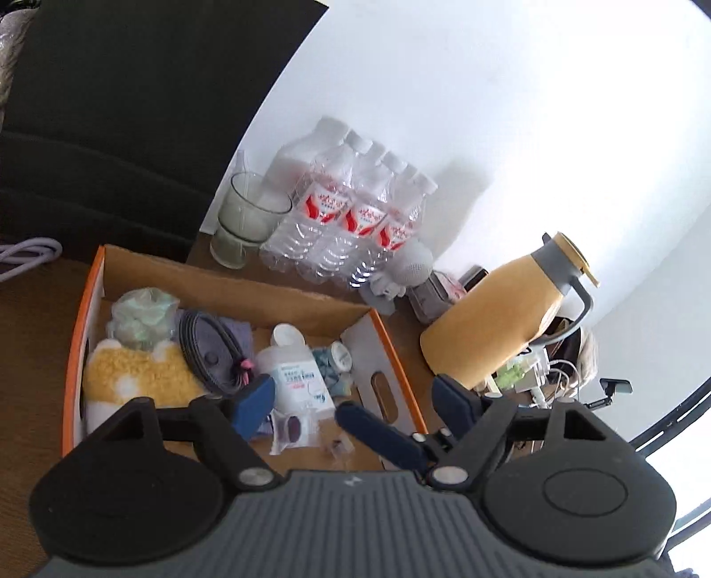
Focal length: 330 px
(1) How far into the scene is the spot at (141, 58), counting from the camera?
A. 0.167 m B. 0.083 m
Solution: A
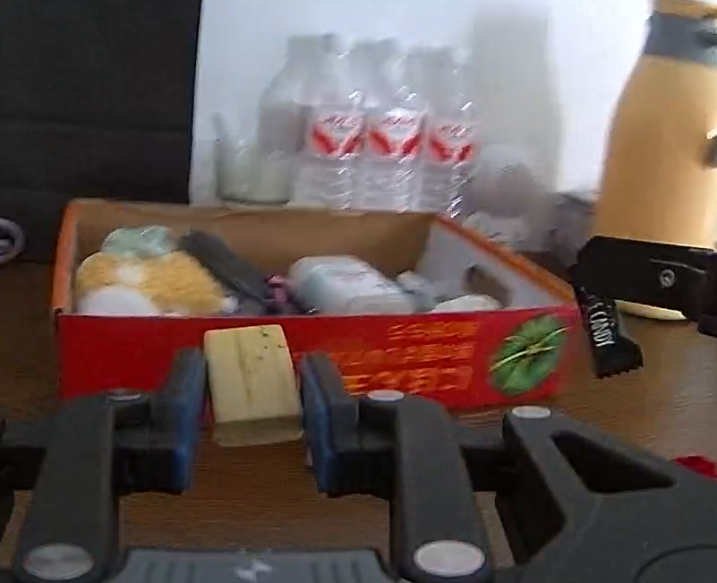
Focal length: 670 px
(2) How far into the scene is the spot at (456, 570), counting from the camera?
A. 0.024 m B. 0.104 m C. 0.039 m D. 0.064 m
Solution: D
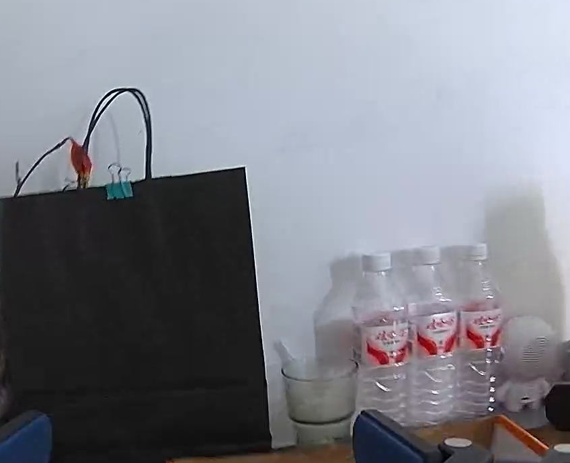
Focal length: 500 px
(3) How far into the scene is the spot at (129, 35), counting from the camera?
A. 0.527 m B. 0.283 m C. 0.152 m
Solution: A
